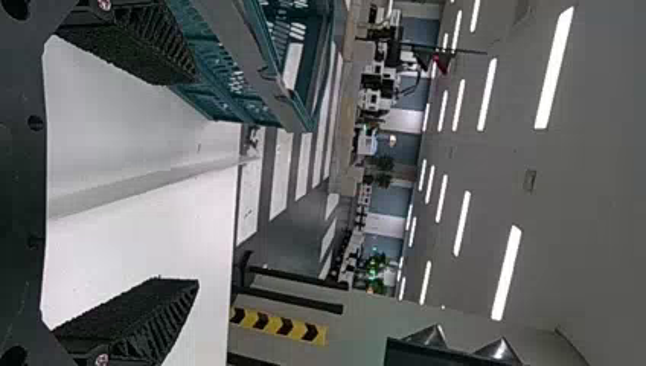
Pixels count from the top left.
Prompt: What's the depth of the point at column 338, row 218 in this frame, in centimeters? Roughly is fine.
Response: 957 cm.

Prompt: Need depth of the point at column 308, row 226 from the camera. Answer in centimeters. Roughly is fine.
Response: 531 cm.

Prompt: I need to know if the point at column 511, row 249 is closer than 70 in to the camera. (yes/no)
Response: No.

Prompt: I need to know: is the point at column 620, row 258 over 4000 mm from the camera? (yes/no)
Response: No.

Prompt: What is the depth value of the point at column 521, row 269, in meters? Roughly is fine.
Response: 3.59 m.

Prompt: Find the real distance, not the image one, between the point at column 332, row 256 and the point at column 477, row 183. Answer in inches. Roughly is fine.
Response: 191 in.

